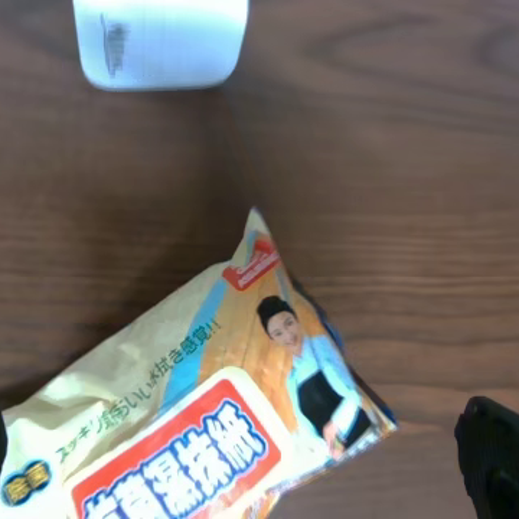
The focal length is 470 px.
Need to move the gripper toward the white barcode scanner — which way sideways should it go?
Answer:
Left
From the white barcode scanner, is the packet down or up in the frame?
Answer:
Down
